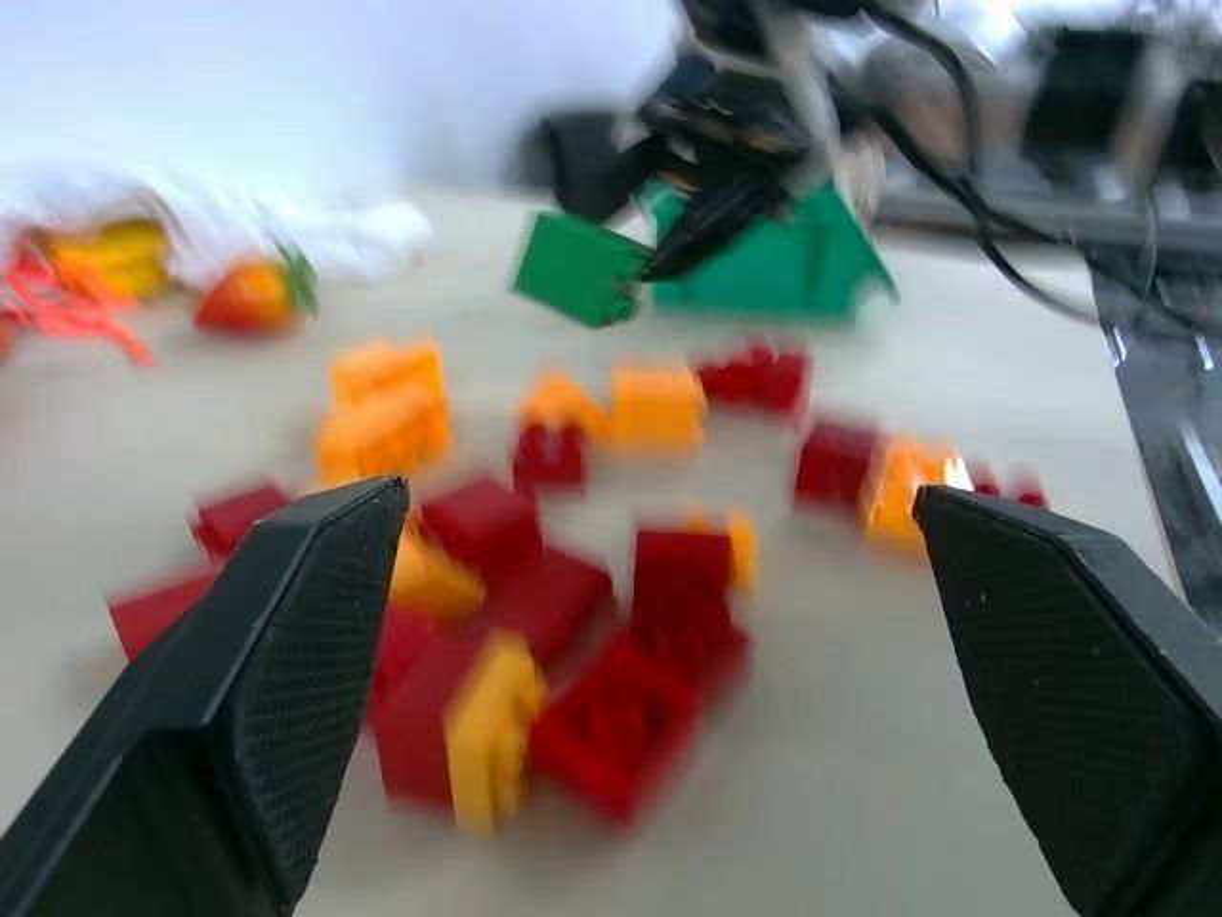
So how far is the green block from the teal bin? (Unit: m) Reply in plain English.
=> Straight-line distance, the green block to the teal bin: 0.264 metres.
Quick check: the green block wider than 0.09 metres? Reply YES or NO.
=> NO
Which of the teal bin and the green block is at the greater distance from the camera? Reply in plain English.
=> In this photo, of the teal bin and the green block, the more distant one is the teal bin.
